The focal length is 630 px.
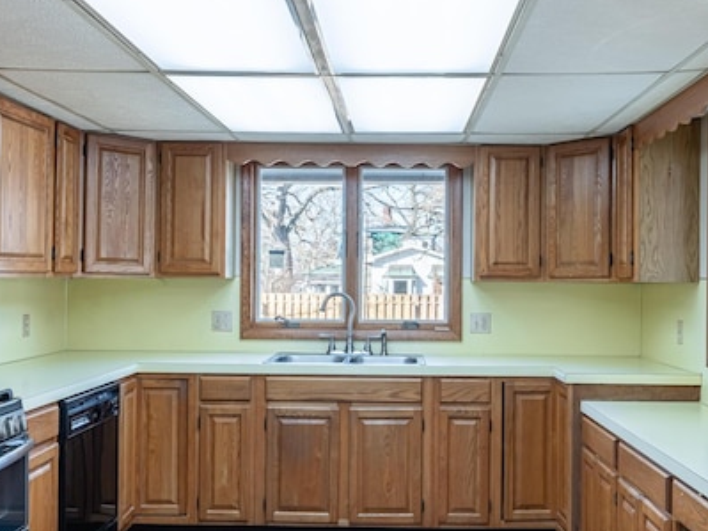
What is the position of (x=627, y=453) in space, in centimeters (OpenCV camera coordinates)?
(104, 72, 233)

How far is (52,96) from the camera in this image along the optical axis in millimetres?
2751

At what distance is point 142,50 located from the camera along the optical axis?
218cm

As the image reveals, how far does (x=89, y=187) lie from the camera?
135 inches

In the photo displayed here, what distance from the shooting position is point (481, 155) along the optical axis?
3501 mm

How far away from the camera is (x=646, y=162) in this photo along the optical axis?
9.90 ft

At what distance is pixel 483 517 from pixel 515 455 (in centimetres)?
36

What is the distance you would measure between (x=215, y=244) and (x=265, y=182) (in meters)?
0.55

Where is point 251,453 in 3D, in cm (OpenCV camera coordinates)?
(-53, 99, 330)

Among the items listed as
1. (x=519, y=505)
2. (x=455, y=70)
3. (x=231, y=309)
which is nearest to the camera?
(x=455, y=70)

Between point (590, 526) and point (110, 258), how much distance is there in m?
2.77

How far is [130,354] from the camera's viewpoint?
377 cm

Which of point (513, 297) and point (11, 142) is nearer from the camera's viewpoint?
point (11, 142)

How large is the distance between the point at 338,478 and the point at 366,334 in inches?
34.8

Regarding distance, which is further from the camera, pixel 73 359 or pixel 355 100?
pixel 73 359

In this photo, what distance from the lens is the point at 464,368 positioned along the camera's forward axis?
3.24m

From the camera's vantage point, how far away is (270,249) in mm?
3919

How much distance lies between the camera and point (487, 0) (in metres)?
1.73

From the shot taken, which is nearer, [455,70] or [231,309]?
[455,70]

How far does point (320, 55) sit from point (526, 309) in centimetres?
218

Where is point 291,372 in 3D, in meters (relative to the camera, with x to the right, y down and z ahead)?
(-0.32, 0.56, 3.29)

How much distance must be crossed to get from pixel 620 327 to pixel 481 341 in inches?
32.6

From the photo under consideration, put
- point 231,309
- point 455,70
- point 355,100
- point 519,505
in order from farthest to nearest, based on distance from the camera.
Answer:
point 231,309 → point 519,505 → point 355,100 → point 455,70
